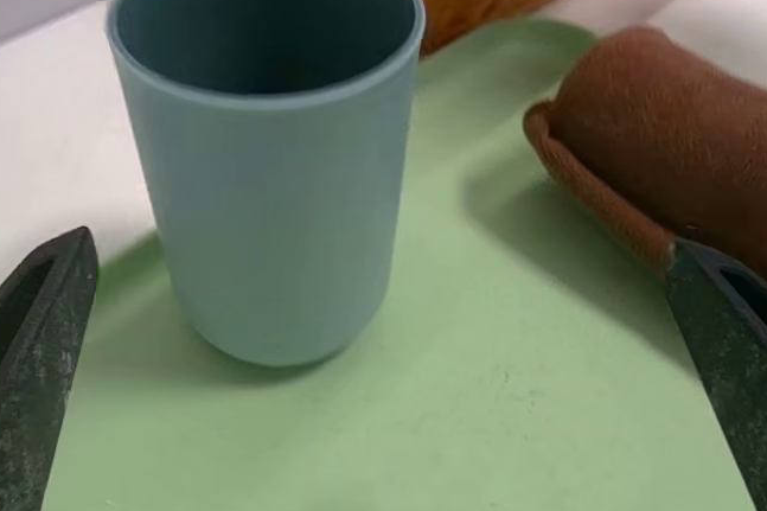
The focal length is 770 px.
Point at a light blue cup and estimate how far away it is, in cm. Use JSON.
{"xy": [268, 23], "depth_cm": 20.8}
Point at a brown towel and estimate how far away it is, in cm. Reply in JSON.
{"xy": [700, 159], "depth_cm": 22.0}
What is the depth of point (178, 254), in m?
0.20
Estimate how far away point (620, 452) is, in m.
0.21
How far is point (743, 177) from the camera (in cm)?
21.3
